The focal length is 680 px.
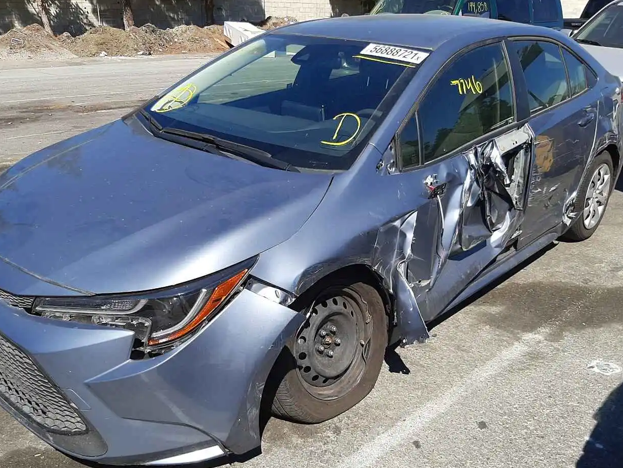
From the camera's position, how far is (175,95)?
4105 millimetres

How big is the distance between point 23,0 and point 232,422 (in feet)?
107

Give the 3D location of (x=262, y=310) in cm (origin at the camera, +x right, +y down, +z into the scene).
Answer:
(-19, 29, 257)

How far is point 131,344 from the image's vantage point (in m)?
2.41

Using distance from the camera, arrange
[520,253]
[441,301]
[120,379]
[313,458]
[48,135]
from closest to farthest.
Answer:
[120,379] < [313,458] < [441,301] < [520,253] < [48,135]

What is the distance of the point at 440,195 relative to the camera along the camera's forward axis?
11.2ft

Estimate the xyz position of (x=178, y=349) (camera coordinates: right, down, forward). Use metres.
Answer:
(-0.48, 0.42, 2.44)

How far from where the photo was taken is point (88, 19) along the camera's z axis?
3240cm

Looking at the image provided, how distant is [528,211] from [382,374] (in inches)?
56.4

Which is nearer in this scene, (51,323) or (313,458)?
(51,323)

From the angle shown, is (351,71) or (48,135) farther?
(48,135)

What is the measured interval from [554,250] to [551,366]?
1.93m

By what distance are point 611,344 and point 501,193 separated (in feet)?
3.78

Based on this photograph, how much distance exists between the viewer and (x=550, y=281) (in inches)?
194

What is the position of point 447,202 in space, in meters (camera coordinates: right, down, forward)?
(0.70, -0.16, 3.47)

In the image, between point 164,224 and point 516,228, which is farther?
point 516,228

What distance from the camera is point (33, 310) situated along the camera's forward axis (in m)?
2.47

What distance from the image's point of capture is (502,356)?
3900 millimetres

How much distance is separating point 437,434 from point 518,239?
1.58 meters

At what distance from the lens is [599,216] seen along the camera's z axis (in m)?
5.62

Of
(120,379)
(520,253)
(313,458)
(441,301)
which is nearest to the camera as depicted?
(120,379)

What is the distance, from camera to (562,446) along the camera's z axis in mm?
3151

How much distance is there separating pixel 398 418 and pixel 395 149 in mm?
1312
